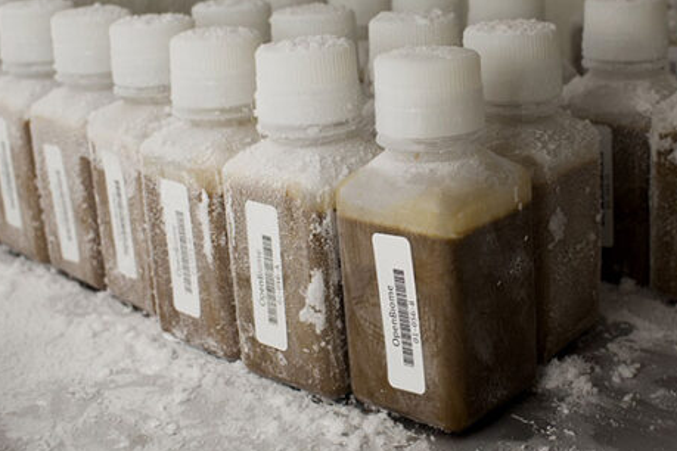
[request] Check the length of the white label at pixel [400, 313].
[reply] 62 mm
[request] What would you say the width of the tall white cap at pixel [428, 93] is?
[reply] 40 mm
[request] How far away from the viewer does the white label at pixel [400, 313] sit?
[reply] 669 mm
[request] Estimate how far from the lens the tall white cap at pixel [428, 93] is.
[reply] 661 mm
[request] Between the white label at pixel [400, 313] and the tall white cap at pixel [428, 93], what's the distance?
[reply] 86 mm
